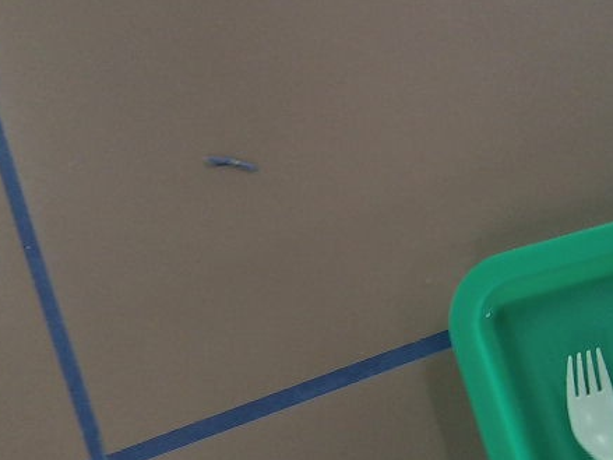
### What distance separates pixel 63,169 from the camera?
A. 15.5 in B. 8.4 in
A. 15.5 in

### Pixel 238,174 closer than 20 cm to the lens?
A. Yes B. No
B. No

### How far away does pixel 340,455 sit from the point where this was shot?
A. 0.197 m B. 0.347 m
B. 0.347 m

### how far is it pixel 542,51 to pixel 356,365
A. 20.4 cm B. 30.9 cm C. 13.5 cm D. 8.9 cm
A. 20.4 cm

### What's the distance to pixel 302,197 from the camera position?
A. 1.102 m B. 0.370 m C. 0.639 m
B. 0.370 m

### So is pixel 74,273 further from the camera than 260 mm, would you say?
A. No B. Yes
B. Yes

